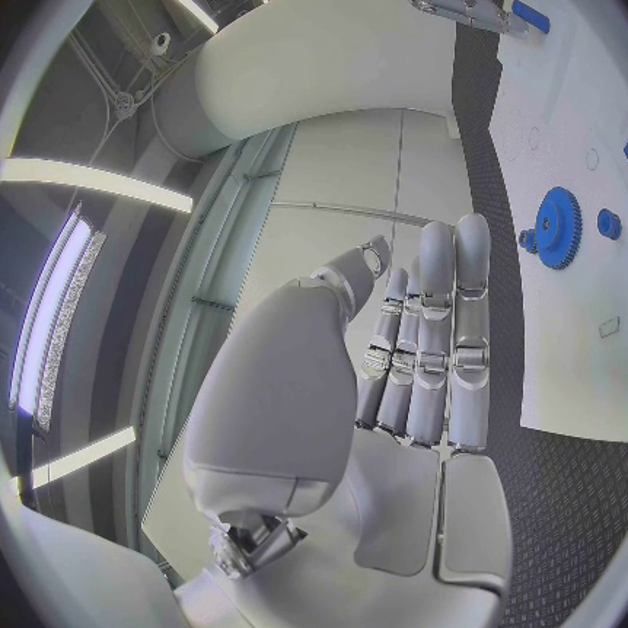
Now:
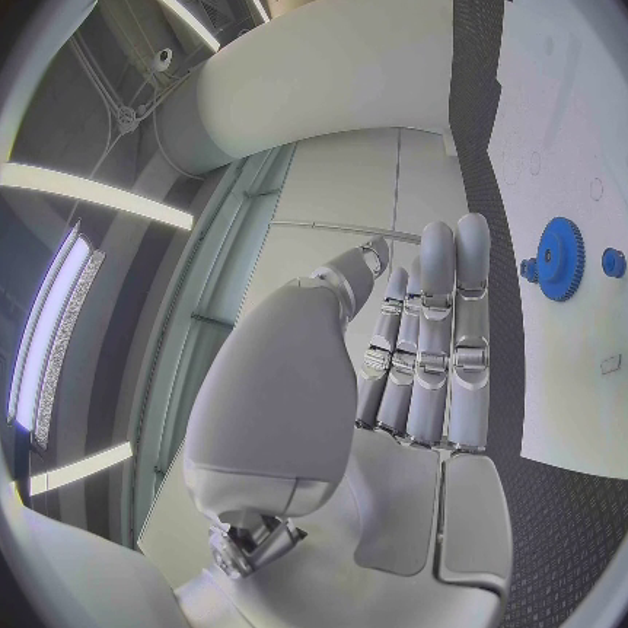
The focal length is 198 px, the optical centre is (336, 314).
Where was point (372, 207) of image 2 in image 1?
[373, 188]
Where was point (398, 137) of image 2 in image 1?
[401, 116]
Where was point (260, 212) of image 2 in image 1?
[260, 194]
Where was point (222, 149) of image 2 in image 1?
[221, 131]
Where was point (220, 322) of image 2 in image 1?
[221, 305]
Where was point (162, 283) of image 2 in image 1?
[163, 267]
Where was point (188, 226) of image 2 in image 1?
[188, 209]
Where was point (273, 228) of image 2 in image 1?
[273, 209]
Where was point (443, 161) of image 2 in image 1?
[446, 143]
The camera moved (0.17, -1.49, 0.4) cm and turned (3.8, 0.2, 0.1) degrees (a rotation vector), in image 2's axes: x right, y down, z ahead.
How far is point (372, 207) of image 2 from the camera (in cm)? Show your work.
Match in image 1: (373, 188)
Lens distortion: too large to triangulate
Estimated depth: about 125.5 cm
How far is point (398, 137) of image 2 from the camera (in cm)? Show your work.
Match in image 1: (401, 116)
Lens distortion: too large to triangulate
Estimated depth: about 138.8 cm
